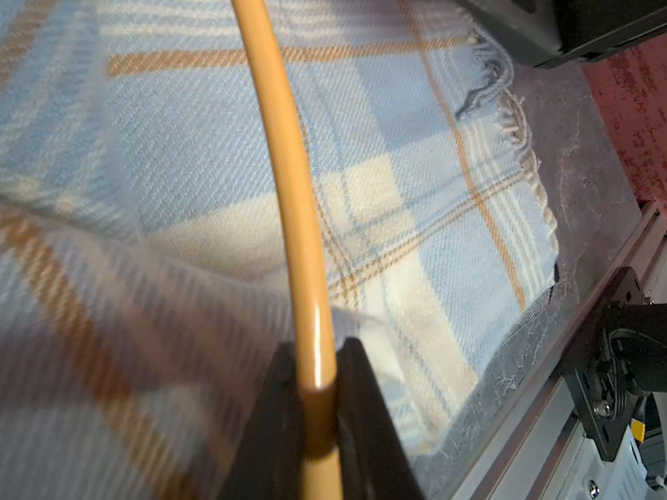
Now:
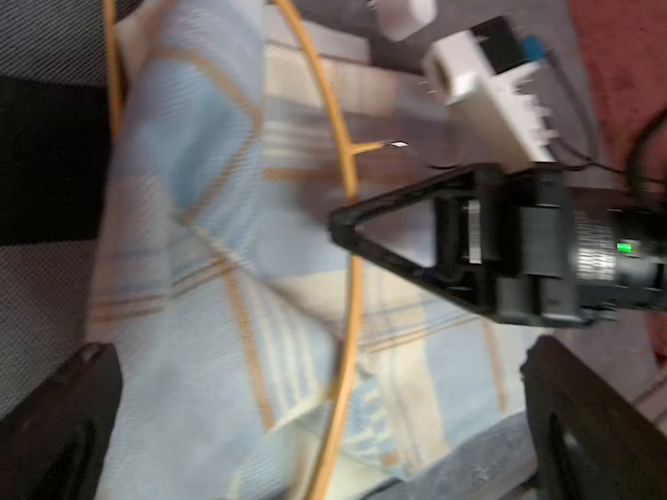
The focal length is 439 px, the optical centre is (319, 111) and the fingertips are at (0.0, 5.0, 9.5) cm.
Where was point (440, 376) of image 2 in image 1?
[447, 290]
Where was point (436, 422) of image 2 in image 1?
[454, 349]
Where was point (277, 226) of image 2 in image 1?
[151, 135]
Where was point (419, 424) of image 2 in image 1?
[436, 360]
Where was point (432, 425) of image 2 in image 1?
[451, 354]
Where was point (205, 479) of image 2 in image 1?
out of view
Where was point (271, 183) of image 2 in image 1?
[129, 77]
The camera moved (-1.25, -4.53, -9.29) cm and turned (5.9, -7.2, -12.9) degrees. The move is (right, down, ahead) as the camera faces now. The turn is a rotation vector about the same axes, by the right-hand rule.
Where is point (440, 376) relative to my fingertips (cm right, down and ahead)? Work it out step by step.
Match in image 1: (447, 290)
Lens distortion: small, but non-square pixels can throw off triangulation
Estimated depth ≈ 30.9 cm
Right of the camera ≈ 8.5 cm
Down from the camera ≈ 17.5 cm
From the fingertips = (right, down, depth) − fingertips = (8.5, 17.5, 30.9) − (0.0, 5.0, 9.5) = (8.5, 12.5, 21.4) cm
Between the fingers? no
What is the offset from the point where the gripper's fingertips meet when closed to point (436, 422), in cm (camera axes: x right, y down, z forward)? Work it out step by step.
Match in image 1: (454, 349)
Lens distortion: small, but non-square pixels can throw off triangulation
Estimated depth ≈ 29.2 cm
Right of the camera ≈ 7.8 cm
Down from the camera ≈ 19.4 cm
From the fingertips = (right, down, depth) − fingertips = (7.8, 19.4, 29.2) − (0.0, 5.0, 9.5) = (7.8, 14.4, 19.7) cm
Between the fingers? no
